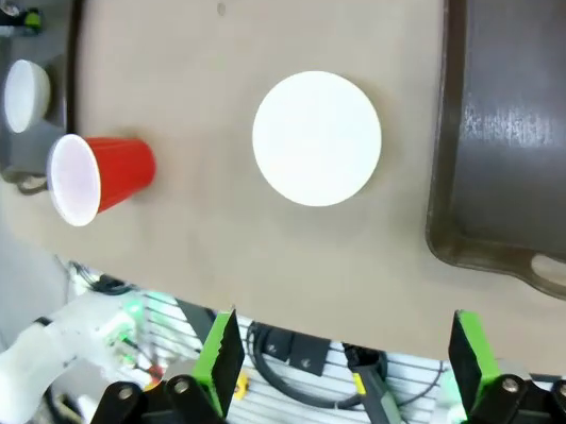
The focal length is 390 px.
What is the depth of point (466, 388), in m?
0.111
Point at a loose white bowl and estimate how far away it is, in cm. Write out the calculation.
Location: (316, 138)
Edges: (317, 71), (317, 205)
Size in pixels = 205 − 71 = 134 px
True size ≈ 11.2 cm
Depth = focal length × true size ÷ size in pixels = 390 × 11.2 ÷ 134 = 32.6 cm
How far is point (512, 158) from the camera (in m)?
0.312
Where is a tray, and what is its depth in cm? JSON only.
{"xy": [549, 165], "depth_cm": 30.3}
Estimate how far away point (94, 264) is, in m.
0.528
